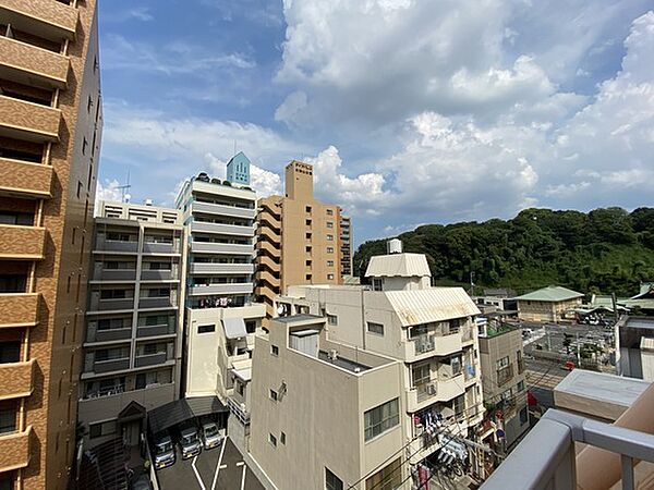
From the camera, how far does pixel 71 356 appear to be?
39.7 feet

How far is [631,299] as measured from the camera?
36.3 m

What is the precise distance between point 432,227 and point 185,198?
66.4 metres

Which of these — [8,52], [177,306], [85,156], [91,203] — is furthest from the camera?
[177,306]

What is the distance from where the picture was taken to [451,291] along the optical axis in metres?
14.8

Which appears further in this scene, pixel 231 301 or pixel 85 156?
pixel 231 301

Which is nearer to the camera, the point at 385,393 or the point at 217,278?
the point at 385,393

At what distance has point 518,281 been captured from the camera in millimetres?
54594

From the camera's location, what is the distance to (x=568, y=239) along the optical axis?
56.0 meters

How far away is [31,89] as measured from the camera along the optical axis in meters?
8.84

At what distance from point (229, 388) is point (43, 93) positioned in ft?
53.6

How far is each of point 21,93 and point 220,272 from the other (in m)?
14.6

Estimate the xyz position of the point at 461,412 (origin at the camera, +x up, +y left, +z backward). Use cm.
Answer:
(-749, -603, -1348)

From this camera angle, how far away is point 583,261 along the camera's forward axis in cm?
5153

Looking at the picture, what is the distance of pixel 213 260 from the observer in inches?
882

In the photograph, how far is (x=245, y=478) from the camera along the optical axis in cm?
1370

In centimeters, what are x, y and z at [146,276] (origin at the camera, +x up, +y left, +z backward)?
(-191, 1107, -1847)

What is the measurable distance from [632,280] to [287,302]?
172 feet

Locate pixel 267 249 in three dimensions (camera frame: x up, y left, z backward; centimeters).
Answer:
(-44, 534, -2708)

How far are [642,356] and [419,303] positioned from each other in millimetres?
6812

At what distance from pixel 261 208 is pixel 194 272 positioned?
9453 millimetres

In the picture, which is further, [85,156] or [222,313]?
[222,313]

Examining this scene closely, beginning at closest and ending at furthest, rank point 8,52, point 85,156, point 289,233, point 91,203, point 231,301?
point 8,52 → point 85,156 → point 91,203 → point 231,301 → point 289,233
